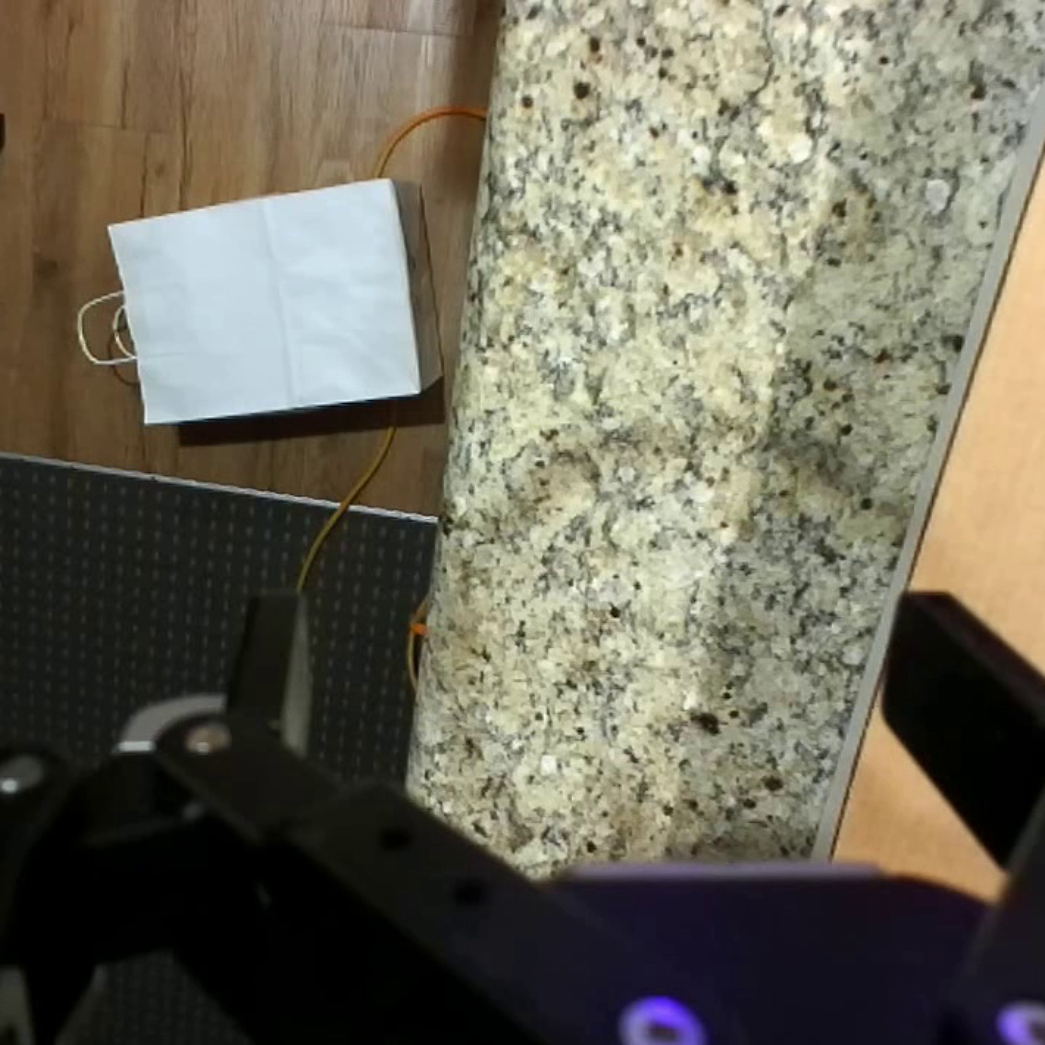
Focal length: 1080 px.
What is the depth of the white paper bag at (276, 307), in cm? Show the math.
Actual size ≈ 22.8 cm
Edges: (263, 199), (290, 409)
Apparent size = sqrt((290 - 263)^2 + (409 - 199)^2) = 212 px
Depth = focal length * actual size / apparent size = 1080 * 22.8 / 212 = 116.2 cm
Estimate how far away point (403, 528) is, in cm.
133.2
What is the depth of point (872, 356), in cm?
43.2
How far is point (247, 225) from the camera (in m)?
1.16
